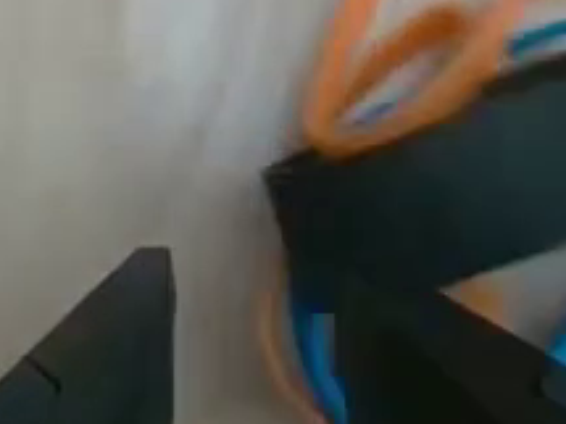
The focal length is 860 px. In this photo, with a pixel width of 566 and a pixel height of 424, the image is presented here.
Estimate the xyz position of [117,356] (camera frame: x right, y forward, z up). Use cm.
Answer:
(-1.5, 7.5, -1.3)

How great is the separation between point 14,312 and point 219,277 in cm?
3.2

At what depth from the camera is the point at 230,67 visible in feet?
0.451

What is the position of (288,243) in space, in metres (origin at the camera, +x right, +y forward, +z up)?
(0.000, 0.117, -0.004)

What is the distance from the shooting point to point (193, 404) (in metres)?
0.133

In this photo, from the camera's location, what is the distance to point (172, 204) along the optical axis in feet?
0.442

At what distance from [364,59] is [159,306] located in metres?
0.067

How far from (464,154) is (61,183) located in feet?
0.201

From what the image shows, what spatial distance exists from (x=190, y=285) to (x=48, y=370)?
2.51 inches

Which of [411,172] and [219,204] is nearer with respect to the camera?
[411,172]

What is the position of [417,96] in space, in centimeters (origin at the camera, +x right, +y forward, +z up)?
(1.9, 12.7, 1.7)

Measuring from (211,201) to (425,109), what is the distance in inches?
1.44

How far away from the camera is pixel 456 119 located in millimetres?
114

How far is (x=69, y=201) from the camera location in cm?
13.2

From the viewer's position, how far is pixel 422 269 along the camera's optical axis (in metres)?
0.113

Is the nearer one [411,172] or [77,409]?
[77,409]

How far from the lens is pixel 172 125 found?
0.136 m

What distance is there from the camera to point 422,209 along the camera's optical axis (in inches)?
4.39

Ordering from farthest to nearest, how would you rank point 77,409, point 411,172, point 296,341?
point 296,341 > point 411,172 > point 77,409

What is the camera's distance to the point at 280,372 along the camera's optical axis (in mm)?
135

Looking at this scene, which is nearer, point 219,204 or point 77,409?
point 77,409

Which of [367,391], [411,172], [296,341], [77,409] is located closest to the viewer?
[77,409]

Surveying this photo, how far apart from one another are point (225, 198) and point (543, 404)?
72mm
